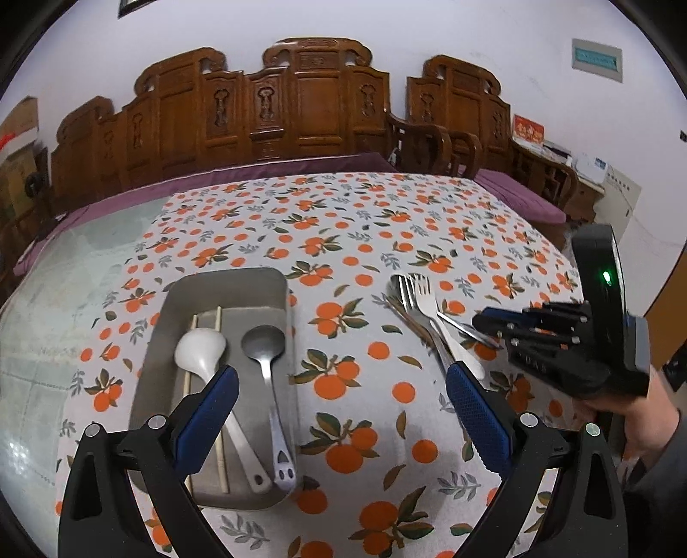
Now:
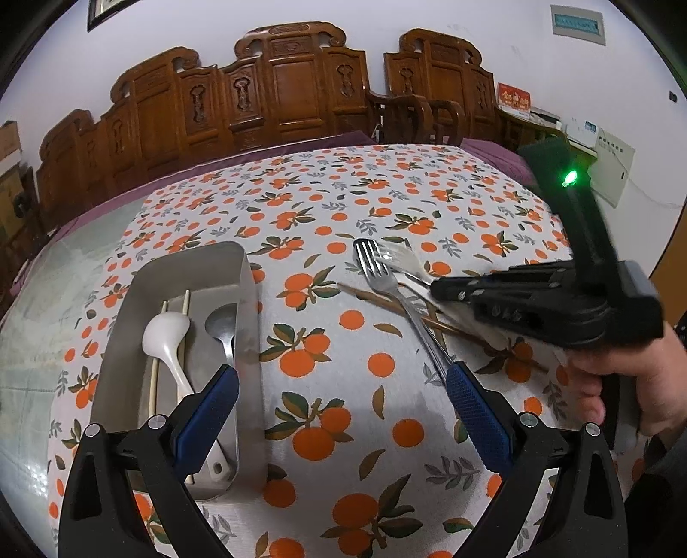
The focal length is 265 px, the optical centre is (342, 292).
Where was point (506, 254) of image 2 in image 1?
[513, 296]
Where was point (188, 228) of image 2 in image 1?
[214, 241]
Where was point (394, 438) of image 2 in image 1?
[413, 455]
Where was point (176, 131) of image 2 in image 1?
[196, 133]
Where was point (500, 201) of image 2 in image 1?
[511, 241]
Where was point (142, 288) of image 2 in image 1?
[175, 301]
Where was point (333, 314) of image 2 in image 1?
[362, 344]
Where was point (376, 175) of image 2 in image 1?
[398, 207]
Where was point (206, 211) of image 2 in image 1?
[232, 225]
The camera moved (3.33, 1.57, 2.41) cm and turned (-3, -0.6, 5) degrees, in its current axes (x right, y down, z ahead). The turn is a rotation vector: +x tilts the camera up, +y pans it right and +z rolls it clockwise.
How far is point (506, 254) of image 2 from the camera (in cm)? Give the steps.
In image 1: (513, 296)
Lens distortion: too large to triangulate
Estimated depth ≈ 28.3 cm
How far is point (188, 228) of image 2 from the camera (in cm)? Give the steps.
In image 1: (214, 241)
Lens distortion: too large to triangulate
Estimated depth ≈ 35.2 cm
